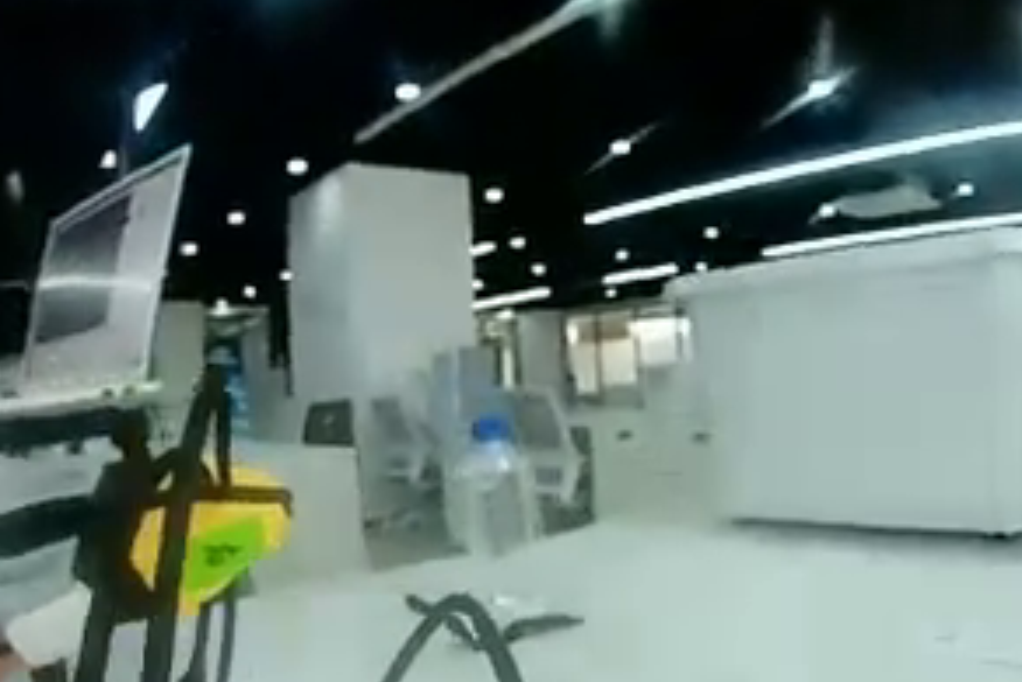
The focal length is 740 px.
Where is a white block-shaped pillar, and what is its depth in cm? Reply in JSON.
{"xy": [376, 236], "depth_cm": 484.7}
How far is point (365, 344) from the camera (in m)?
4.704
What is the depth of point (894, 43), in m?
3.494
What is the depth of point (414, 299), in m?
4.978
